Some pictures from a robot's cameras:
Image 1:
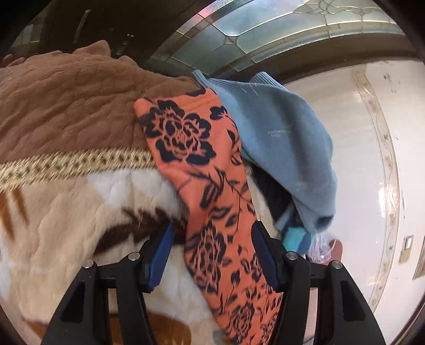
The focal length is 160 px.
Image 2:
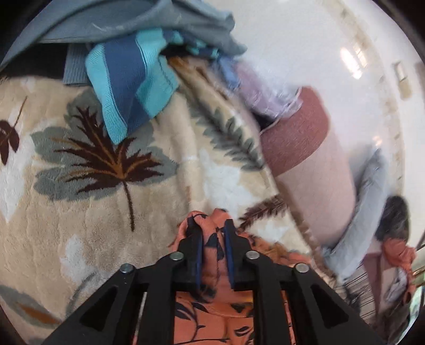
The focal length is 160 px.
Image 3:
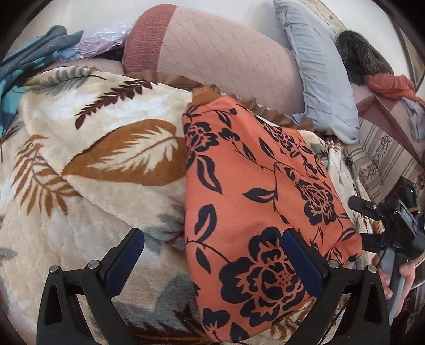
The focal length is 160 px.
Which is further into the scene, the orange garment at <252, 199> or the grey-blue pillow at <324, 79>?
grey-blue pillow
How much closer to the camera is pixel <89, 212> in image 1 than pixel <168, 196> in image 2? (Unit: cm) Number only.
9.9
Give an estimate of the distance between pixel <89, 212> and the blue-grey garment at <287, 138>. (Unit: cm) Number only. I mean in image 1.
23.9
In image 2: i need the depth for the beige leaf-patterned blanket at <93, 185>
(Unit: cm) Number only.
11.4
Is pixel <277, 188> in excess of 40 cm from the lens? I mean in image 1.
No
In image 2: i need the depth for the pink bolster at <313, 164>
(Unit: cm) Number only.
36.6
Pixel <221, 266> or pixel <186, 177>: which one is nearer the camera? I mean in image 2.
pixel <221, 266>
